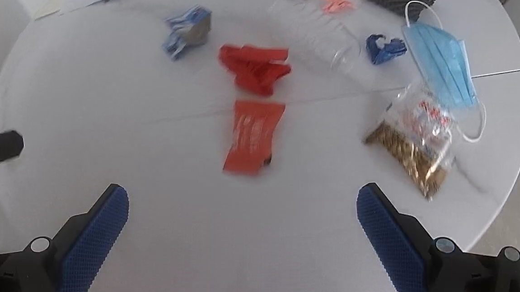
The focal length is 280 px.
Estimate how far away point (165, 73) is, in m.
0.380
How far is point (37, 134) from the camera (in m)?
0.356
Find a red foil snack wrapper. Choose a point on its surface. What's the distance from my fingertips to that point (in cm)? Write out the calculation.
Where the fingertips would meet: pixel (243, 185), depth ≈ 12.9 cm
Red foil snack wrapper: pixel (256, 119), depth ≈ 28.4 cm
Ahead = object depth - fingertip depth = 28.4 - 12.9 = 15.5 cm
Right of the fingertips ≈ 1.4 cm
Down from the fingertips ≈ -2.5 cm
Total distance = √(ahead² + right² + down²) = √(15.5² + 1.4² + (-2.5)²) = 15.8 cm
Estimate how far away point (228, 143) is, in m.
0.300
